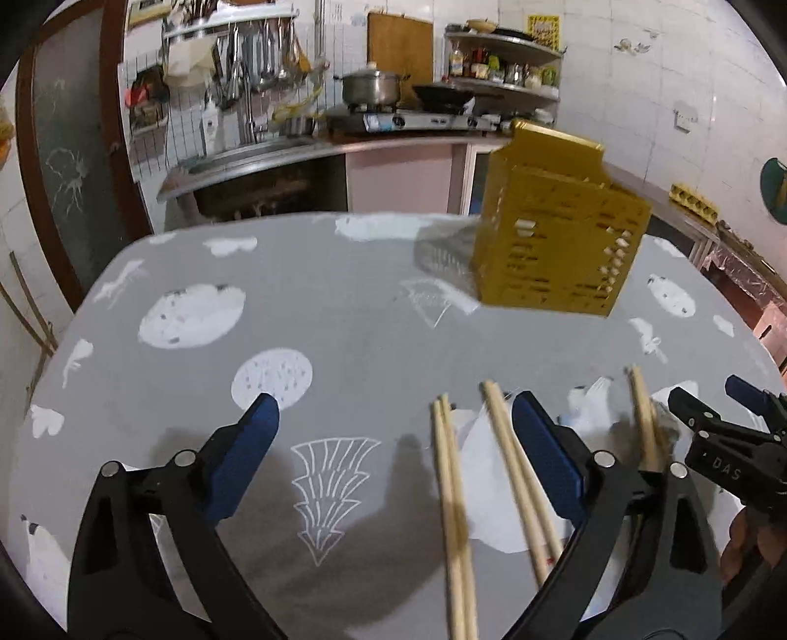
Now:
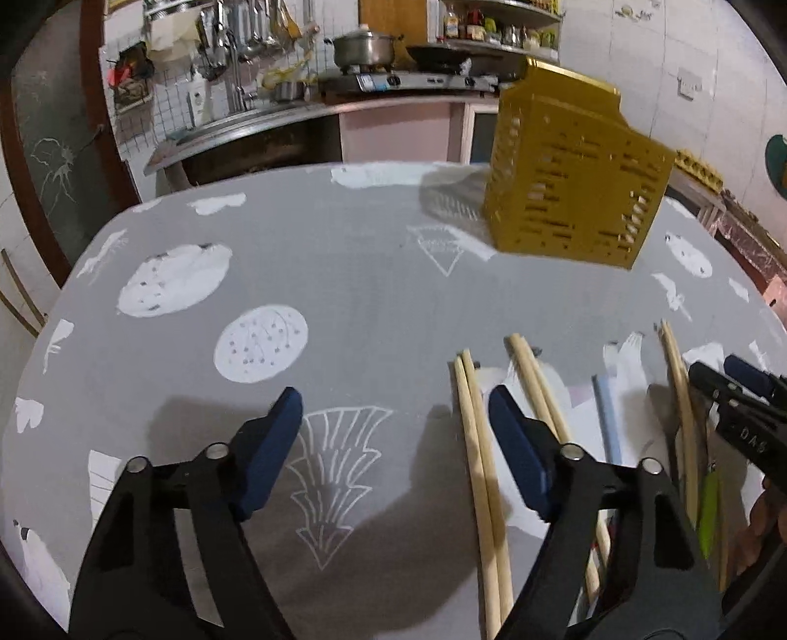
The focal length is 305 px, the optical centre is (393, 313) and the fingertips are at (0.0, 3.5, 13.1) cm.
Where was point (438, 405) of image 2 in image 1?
[418, 439]
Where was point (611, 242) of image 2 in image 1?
[588, 294]
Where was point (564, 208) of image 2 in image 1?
[543, 265]
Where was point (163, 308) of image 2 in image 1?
[182, 342]
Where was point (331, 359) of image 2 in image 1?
[331, 398]
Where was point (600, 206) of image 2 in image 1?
[576, 262]
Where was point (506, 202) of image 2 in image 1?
[489, 261]
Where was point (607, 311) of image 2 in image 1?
[579, 357]
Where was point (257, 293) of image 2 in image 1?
[268, 336]
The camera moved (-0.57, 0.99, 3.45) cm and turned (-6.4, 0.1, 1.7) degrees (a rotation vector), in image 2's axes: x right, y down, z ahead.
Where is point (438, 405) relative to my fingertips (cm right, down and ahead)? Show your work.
In image 1: (418, 439)
Lens distortion: small
With the camera's turn undone = (418, 439) rotated by (6.4, -0.1, -1.7) degrees = (420, 400)
Disparity in x = 420 - 438 = -18 px
Pixels from centre = 420 - 393 = 27 px
Depth = (focal length * move right - pixels from centre * move ahead) / disparity = (305 * (-0.57) - 27 * 3.45) / (-18) = (-173.85 - 93.15) / (-18) = -267 / (-18) = 14.8 cm
Right of the camera ~ 2.3 cm
Down from the camera ~ 4.6 cm
From the fingertips = (right, down, depth) - fingertips = (2.3, 4.6, 14.8) - (0.0, 3.5, 13.1) = (2.3, 1.1, 1.7) cm
Between the fingers? maybe
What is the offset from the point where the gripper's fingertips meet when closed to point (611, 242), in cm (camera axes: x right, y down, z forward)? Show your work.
In image 1: (588, 294)
Lens distortion: too large to triangulate
Depth ~ 21.6 cm
Right of the camera ~ 19.5 cm
Down from the camera ~ -6.3 cm
From the fingertips = (right, down, depth) - fingertips = (19.5, -6.3, 21.6) - (0.0, 3.5, 13.1) = (19.5, -9.8, 8.5) cm
Between the fingers? no
